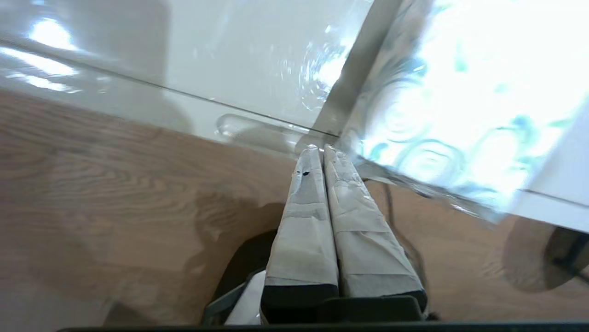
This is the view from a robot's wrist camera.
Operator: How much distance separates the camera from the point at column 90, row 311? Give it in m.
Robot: The camera is 0.823 metres from the point at column 90, row 311.
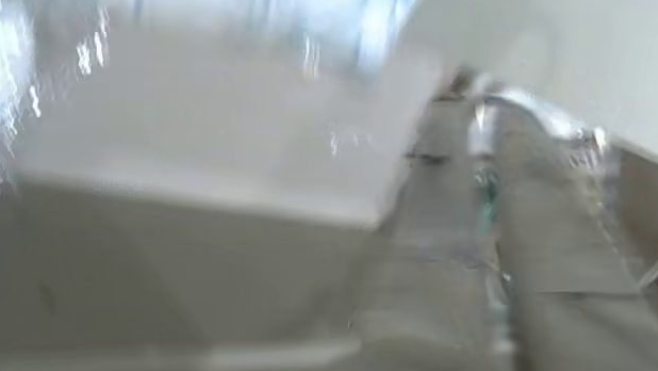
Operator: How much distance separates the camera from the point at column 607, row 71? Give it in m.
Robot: The camera is 0.354 metres from the point at column 607, row 71.
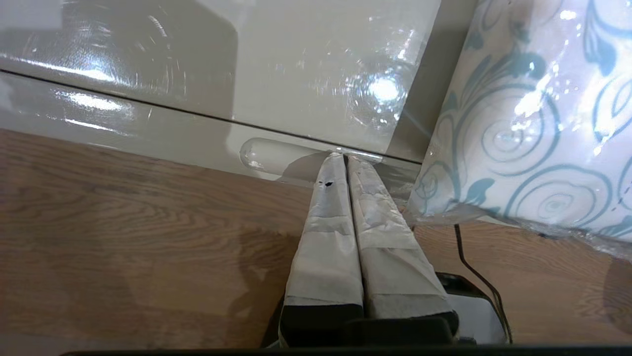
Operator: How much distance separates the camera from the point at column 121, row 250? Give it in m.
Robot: The camera is 0.743 metres from the point at column 121, row 250.
